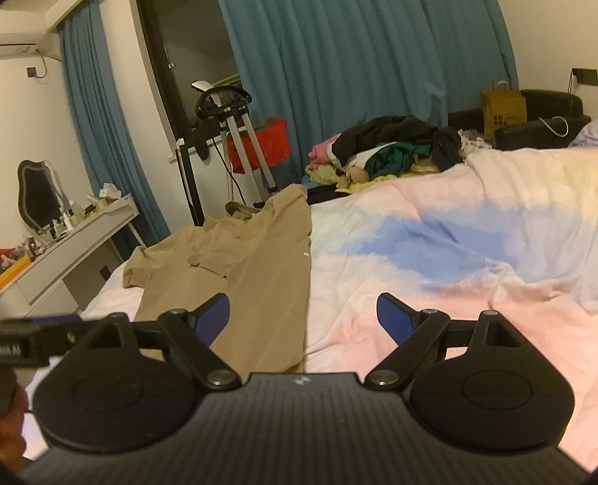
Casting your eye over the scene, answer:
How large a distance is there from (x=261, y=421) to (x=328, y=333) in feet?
0.899

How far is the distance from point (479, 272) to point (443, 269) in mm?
56

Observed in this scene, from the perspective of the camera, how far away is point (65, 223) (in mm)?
1226

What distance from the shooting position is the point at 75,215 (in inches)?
51.16

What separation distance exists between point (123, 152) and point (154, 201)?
0.427m

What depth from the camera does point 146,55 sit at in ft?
4.587

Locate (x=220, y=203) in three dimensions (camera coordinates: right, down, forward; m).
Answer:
(-0.553, -0.194, 1.780)

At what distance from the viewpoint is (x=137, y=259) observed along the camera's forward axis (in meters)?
0.569

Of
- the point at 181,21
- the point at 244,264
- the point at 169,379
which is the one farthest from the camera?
the point at 181,21

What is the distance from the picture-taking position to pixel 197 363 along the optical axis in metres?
0.061

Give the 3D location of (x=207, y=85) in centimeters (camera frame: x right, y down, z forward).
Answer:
(-40.6, -61.9, 100.4)

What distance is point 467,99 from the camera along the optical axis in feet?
4.430

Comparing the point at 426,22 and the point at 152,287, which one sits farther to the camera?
the point at 426,22

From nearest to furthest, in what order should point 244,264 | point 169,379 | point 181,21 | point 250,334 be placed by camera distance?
point 169,379 → point 250,334 → point 244,264 → point 181,21

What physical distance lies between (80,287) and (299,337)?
5.879 ft

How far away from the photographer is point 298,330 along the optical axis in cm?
30.5

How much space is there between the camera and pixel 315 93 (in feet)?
4.618

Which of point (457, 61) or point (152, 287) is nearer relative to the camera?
point (152, 287)

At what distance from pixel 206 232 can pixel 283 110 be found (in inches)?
42.60

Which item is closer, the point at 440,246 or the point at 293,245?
the point at 440,246

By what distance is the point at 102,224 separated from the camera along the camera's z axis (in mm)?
1319

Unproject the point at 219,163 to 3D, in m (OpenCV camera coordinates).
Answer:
(-0.535, -0.440, 1.674)

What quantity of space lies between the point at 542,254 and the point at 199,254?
1.944 feet
